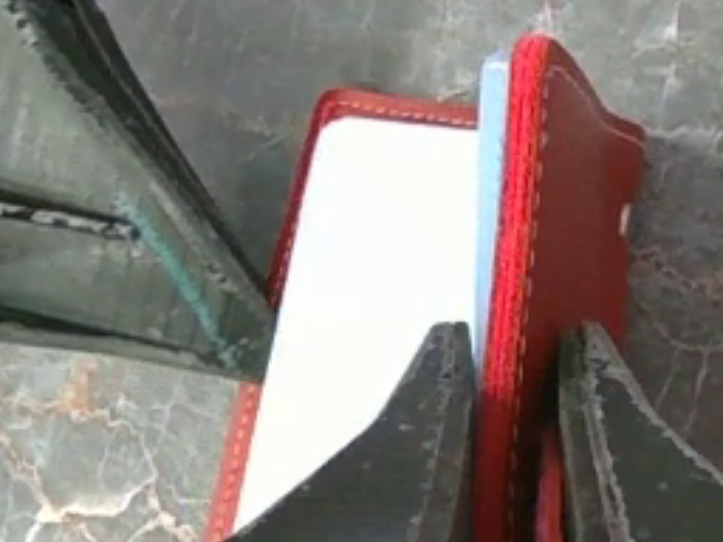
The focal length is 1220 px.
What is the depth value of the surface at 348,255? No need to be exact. 0.23 m
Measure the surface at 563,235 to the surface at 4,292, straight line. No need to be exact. 0.13 m
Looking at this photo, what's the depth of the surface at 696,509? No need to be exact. 0.09 m
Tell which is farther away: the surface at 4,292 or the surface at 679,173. the surface at 4,292
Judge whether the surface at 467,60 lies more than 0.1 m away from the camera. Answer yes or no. yes
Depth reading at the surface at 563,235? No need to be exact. 0.15 m
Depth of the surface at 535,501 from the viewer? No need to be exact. 0.13 m
